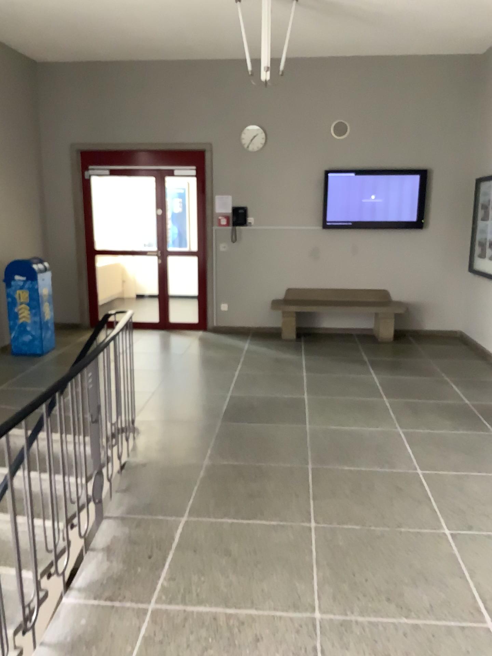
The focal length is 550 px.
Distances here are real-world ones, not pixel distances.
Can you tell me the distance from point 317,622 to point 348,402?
2.59 m

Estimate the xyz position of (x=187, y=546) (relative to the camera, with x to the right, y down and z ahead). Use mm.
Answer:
(-284, 1104, 2695)

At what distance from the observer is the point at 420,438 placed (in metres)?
3.96

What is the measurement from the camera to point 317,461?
11.8 feet

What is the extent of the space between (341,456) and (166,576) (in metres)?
1.58

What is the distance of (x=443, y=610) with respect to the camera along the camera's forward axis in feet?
7.44

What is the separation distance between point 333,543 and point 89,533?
47.6 inches

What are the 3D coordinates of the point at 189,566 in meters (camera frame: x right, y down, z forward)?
(-0.26, 1.13, 2.54)

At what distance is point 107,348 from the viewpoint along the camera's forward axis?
3730 mm

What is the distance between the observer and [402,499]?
123 inches

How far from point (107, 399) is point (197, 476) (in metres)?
0.73

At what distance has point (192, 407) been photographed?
181 inches

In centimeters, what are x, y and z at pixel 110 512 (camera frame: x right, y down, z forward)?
(-73, 104, 298)

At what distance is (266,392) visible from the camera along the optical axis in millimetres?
4953

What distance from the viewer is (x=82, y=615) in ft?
7.28

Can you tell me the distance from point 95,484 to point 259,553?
3.01ft

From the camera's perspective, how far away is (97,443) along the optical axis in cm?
294
